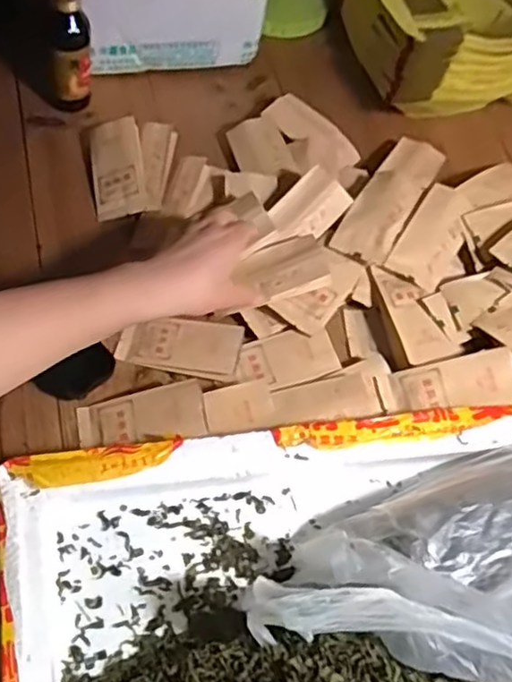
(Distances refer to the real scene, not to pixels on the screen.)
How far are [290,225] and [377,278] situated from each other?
0.10 meters

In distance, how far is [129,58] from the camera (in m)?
0.76

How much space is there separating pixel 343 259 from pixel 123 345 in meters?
0.22

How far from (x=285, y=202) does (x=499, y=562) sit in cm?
37.1

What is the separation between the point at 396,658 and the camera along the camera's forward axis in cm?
40.9

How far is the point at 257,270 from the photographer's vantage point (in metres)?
0.62

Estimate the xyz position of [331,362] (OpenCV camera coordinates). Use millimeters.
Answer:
(62, 23, 604)

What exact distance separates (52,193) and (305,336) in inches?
11.92

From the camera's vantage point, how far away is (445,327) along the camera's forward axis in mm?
628

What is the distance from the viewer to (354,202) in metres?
0.67

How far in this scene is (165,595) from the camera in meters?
0.46

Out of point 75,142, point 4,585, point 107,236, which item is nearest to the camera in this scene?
point 4,585

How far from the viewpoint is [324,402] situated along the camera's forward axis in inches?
22.30

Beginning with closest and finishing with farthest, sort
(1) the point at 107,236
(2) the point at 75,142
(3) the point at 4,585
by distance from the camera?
(3) the point at 4,585 < (1) the point at 107,236 < (2) the point at 75,142

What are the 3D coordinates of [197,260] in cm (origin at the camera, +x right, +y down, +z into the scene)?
(-5.0, -6.0, 51.5)

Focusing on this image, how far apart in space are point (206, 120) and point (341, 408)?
1.312 feet

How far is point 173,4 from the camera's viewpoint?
725 millimetres

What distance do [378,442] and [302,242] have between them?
0.681 ft

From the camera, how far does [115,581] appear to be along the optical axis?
0.46 metres

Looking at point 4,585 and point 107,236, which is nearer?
point 4,585

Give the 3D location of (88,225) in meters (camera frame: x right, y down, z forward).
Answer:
(-0.174, -0.115, 0.657)

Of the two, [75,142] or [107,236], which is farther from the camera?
[75,142]
